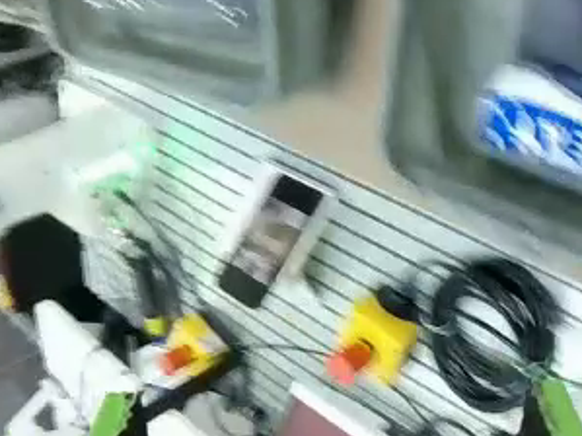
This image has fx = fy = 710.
How far is point (394, 314) from point (230, 435)? [cm]
37.2
How far is point (230, 435) from me, looking through this camera? [cm]
95.8
Please compare point (12, 106) and point (394, 314) and say which is nearer to the camera.
point (394, 314)
What's the camera's distance to point (302, 378)? [cm]
90.5
Point (145, 183) or point (359, 322), which one's closer?
point (359, 322)
is the camera less than 36 centimeters away from point (392, 376)
Return a boolean.
false
Please estimate how far point (12, 106) lies from point (302, 378). [cm]
198.6
